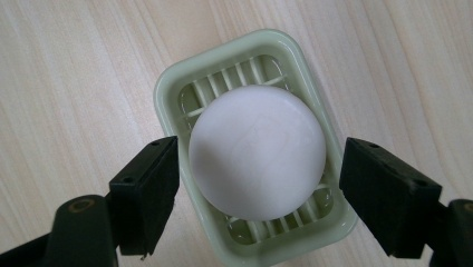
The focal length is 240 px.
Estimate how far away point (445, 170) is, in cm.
16.0
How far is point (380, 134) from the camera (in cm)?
16.1
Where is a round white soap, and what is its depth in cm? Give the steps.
Position in the image: (257, 151)
Edge pixels: (189, 152), (325, 152)
Apparent size = 325 - 189 = 136 px
True size ≈ 6.3 cm
Distance from the camera = focal length × true size / apparent size = 240 × 6.3 / 136 = 11.1 cm
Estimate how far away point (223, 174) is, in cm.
11.1
